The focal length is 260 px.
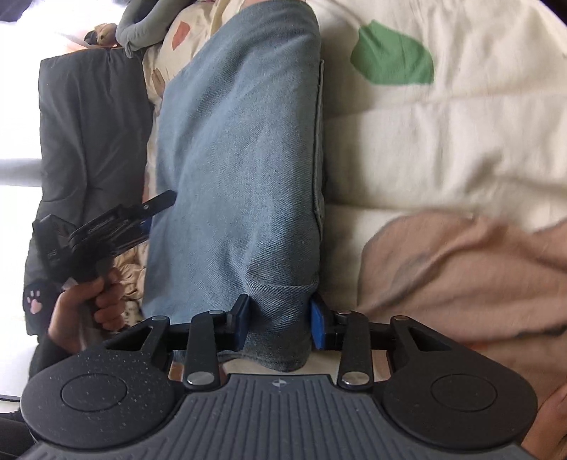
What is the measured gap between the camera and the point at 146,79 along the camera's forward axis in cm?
59.7

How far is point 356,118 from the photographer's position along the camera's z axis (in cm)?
14.5

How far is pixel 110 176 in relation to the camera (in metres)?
0.676

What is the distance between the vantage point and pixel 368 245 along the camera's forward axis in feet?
0.424

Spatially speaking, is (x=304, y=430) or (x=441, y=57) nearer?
(x=304, y=430)

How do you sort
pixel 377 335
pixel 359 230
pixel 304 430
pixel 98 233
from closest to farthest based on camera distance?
pixel 304 430
pixel 377 335
pixel 359 230
pixel 98 233

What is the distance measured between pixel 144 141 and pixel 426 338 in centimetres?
84.1

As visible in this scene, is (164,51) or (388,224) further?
(164,51)

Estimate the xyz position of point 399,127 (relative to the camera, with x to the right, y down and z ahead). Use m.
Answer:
(0.065, -0.060, 0.124)

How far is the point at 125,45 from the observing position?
0.480 meters

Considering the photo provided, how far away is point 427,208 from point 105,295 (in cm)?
30.2

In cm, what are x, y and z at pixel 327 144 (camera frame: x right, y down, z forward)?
(3.0, -6.1, 16.0)

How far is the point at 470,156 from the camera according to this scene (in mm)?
92

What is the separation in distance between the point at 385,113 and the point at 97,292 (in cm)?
30.8

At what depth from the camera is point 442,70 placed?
104 mm

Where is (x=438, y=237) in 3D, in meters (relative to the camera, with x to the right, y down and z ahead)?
(0.069, -0.001, 0.101)

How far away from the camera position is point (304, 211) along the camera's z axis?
0.398 feet

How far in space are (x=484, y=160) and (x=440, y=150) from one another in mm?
23

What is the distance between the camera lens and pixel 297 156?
0.427 feet

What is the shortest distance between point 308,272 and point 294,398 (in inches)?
2.87

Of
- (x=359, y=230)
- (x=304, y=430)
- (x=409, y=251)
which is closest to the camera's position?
(x=304, y=430)

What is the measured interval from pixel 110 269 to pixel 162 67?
564 millimetres
